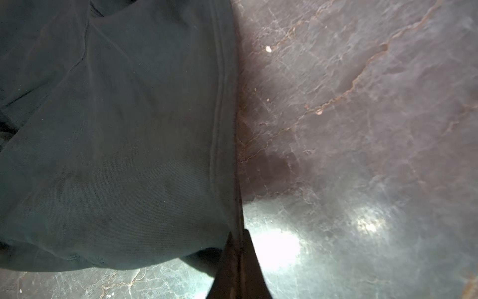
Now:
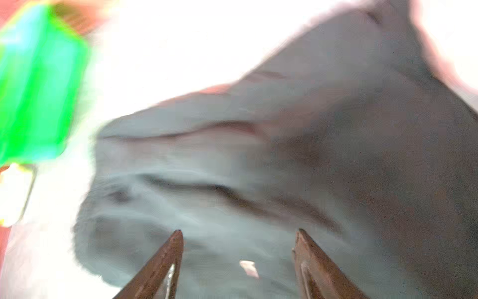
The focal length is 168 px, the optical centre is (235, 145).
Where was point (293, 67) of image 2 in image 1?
out of view
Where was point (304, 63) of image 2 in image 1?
out of view
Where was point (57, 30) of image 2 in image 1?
out of view
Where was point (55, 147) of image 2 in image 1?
out of view
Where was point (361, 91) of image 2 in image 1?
out of view
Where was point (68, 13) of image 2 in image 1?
out of view
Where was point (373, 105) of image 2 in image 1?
out of view
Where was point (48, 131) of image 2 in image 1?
out of view
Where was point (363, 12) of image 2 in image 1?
out of view
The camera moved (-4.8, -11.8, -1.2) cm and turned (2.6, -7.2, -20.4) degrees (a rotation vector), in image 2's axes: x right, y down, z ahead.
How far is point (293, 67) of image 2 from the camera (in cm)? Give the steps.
In image 1: out of view, so can't triangulate
Depth by eye: about 20.4 cm
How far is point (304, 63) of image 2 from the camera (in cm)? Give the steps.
In image 1: out of view, so can't triangulate
Depth by eye: about 19.9 cm
